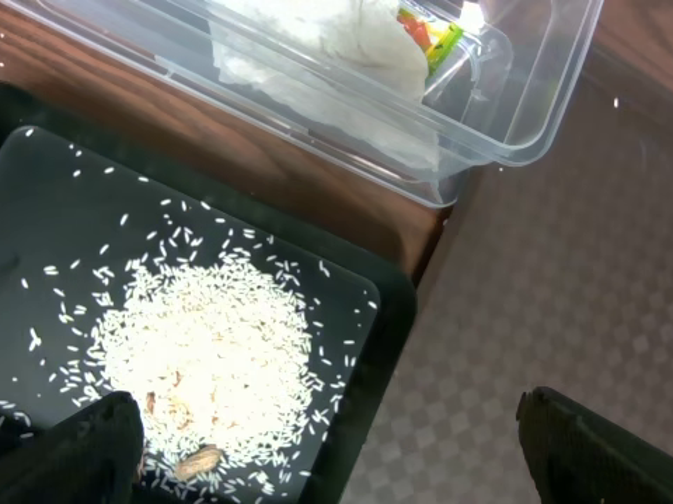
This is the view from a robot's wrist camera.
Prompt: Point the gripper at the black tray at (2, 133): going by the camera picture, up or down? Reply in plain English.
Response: It's up.

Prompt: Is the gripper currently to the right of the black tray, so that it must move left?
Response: yes

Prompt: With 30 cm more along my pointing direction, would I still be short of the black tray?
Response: no

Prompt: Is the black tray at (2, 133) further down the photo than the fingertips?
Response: No.

